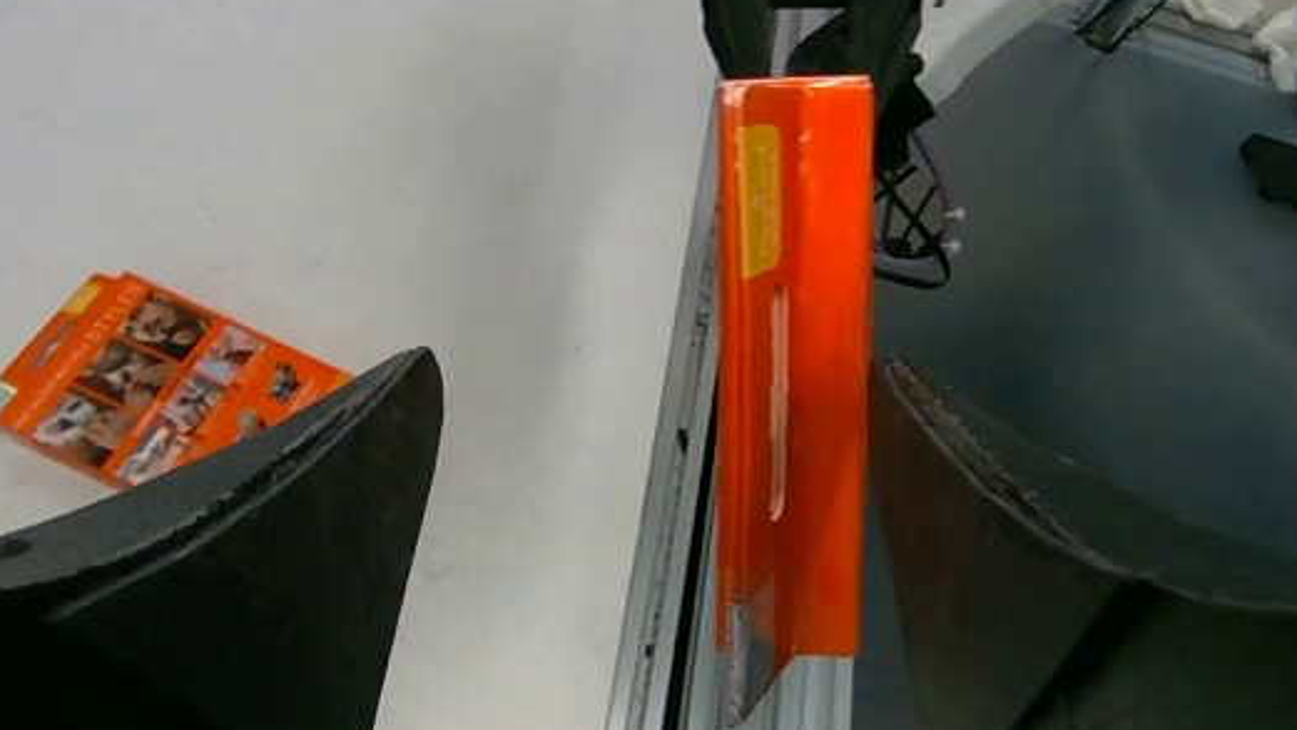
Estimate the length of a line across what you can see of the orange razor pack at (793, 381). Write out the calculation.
Actual size ≈ 9.3 cm
Edges: (792, 656), (796, 78)
Size in pixels = √((796 − 792)² + (656 − 78)²) = 578 px
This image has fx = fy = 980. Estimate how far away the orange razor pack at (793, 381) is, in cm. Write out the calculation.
Distance from the camera = focal length × actual size / size in pixels = 980 × 9.3 / 578 = 15.8 cm
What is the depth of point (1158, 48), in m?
0.90
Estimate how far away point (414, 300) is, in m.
0.59
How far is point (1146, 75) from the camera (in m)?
0.88
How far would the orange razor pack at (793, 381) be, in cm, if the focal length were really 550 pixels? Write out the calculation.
Distance from the camera = focal length × actual size / size in pixels = 550 × 9.3 / 578 = 8.8 cm
